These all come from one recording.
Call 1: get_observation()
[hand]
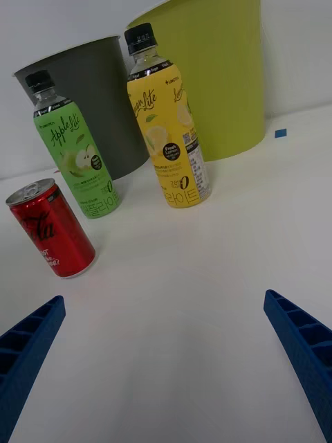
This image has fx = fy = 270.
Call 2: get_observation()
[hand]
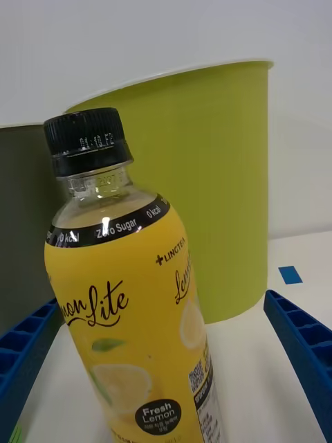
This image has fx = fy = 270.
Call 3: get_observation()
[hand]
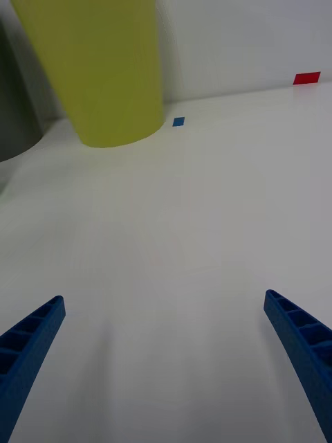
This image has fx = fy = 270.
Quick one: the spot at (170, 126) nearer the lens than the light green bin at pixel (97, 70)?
No

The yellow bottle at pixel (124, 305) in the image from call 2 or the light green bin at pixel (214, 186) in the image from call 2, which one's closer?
The yellow bottle

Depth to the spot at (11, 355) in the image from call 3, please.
10.1 centimeters

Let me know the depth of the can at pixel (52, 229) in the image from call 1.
27.9 centimeters

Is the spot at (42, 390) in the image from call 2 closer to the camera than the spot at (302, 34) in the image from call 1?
Yes

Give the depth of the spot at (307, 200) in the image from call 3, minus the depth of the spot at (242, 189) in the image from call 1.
-8.6 centimeters

